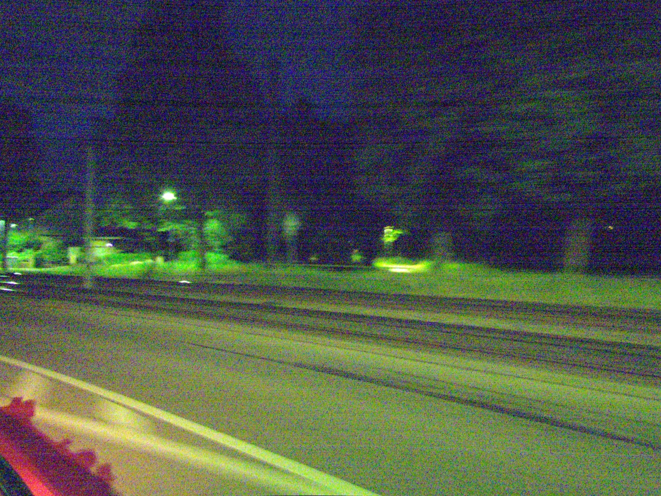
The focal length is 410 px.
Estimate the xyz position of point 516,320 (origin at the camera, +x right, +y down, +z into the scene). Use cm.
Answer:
(432, 163, 980)

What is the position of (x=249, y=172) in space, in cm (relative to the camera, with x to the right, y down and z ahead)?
(-414, -376, 2085)

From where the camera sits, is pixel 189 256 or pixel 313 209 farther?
pixel 189 256

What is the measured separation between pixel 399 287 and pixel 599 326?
24.7ft

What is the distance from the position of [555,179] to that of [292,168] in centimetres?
1862

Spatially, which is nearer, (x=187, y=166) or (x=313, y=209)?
(x=187, y=166)

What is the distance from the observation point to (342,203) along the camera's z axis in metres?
27.4

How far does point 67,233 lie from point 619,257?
198ft

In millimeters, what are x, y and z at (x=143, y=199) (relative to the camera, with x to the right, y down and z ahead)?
(-11026, -2768, 23787)

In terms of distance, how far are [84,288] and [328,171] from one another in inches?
581

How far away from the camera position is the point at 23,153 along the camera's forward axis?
3059 centimetres

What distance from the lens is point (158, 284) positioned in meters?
19.8

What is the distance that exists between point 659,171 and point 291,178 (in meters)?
22.9

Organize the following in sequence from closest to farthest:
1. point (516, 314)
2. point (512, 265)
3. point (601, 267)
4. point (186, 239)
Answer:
1. point (516, 314)
2. point (601, 267)
3. point (512, 265)
4. point (186, 239)

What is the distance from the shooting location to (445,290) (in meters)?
14.1

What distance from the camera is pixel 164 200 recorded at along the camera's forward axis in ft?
86.0

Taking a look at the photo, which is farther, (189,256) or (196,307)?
(189,256)

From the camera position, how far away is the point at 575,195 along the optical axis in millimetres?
13503

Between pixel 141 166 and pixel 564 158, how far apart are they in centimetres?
2004

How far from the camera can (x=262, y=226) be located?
37.0 meters

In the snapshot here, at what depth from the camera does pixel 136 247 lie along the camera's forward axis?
155 feet

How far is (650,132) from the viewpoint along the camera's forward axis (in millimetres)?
11826

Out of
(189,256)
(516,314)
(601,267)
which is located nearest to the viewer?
(516,314)
